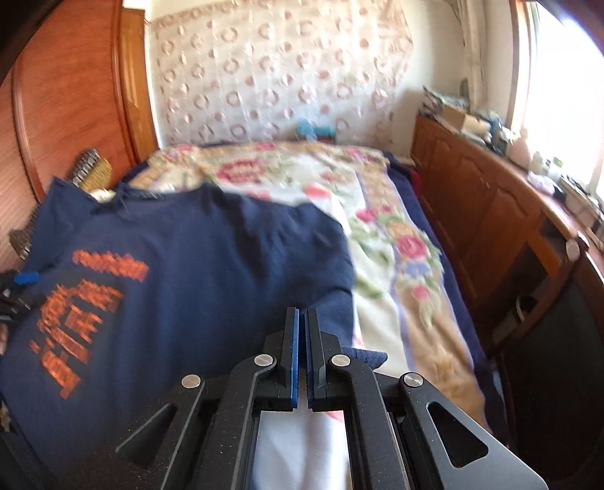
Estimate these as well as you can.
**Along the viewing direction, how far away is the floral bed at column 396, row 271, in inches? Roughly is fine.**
The depth is 22 in.

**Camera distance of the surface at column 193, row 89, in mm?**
1458 mm, roughly.

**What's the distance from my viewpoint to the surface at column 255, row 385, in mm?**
The camera is 65 mm from the surface at column 255, row 385.

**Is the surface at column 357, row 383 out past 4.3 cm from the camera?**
yes

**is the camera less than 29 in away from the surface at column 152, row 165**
no

